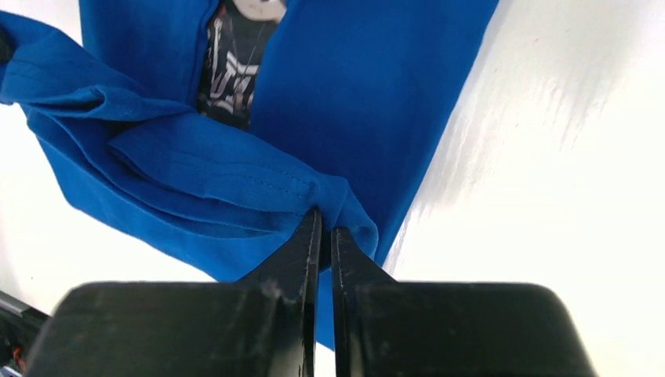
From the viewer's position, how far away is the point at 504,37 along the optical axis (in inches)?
6.15

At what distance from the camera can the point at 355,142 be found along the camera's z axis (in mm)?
190

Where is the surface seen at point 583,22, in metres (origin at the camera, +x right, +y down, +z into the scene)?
(0.108, -0.072, 0.145)

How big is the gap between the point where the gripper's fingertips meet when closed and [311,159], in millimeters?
62

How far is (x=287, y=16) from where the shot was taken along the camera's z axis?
0.186m

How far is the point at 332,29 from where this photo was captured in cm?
18.0

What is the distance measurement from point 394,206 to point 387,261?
0.127 feet

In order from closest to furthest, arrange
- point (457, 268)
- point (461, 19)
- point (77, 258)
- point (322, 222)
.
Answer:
point (322, 222), point (461, 19), point (457, 268), point (77, 258)

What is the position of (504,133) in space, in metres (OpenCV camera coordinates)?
(0.084, -0.028, 0.167)

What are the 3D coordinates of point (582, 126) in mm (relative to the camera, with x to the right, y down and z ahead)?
(114, -29, 155)

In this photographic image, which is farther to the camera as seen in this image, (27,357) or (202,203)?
(27,357)

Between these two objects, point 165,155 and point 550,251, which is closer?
point 165,155

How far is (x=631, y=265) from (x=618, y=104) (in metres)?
0.078

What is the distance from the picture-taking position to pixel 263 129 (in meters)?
0.208

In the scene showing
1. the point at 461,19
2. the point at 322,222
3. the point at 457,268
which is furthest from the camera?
the point at 457,268

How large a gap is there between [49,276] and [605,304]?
0.480 meters

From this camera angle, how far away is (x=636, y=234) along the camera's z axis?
15.9cm

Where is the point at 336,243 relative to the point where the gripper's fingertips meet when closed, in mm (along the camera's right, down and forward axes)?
(4, 1, -39)

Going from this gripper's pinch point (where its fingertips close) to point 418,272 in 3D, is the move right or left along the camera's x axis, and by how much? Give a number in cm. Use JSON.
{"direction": "right", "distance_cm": 5.4}

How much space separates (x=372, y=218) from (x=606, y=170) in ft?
0.379

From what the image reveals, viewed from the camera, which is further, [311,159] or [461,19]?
[311,159]

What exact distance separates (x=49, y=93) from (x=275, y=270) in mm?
122

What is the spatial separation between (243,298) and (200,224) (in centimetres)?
12.8

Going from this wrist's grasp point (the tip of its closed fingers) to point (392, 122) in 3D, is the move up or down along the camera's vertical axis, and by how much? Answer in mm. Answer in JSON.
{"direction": "up", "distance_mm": 53}

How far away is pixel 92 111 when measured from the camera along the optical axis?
0.421 ft

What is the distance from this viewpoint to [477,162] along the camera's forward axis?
0.574 feet

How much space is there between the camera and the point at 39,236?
342 mm
